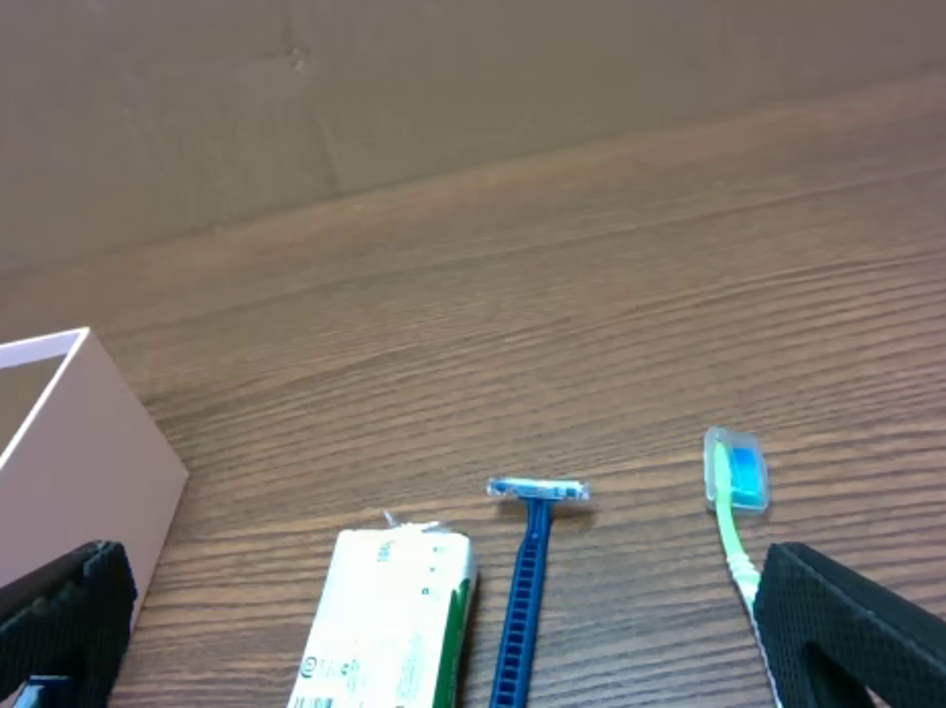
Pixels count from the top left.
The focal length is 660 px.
With respect to the fingers, the green toothbrush near <731, 502> is located on the right.
The horizontal offset in the image from the tool tip to the blue razor near <526, 575> is 0.036 m to the right.
